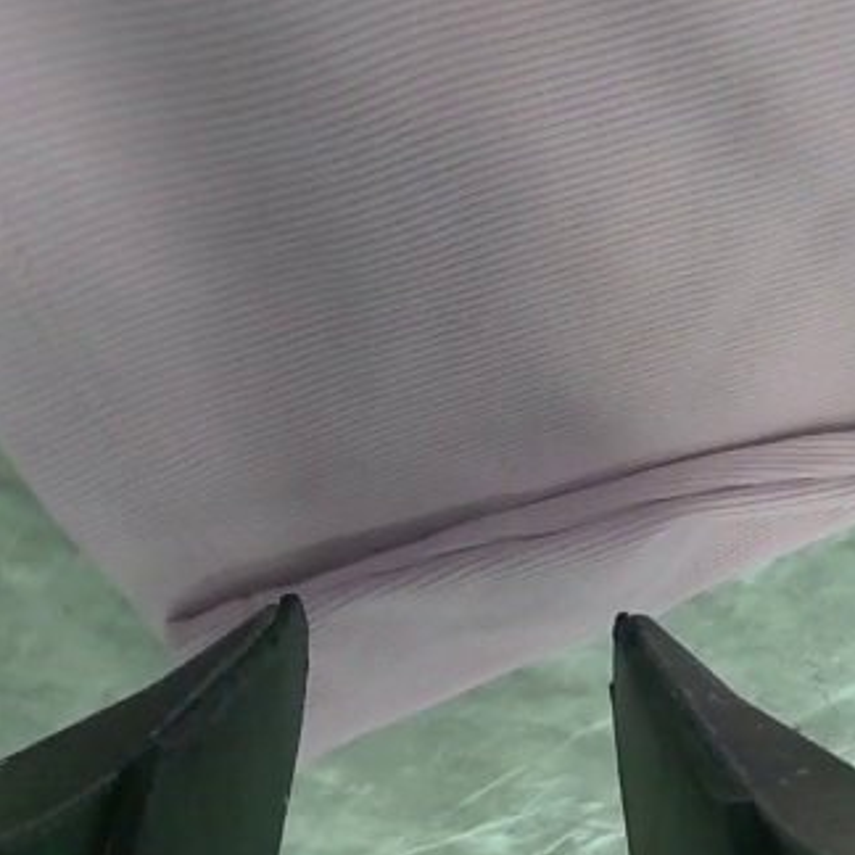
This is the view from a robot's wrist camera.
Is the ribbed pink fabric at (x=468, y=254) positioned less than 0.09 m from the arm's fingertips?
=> yes
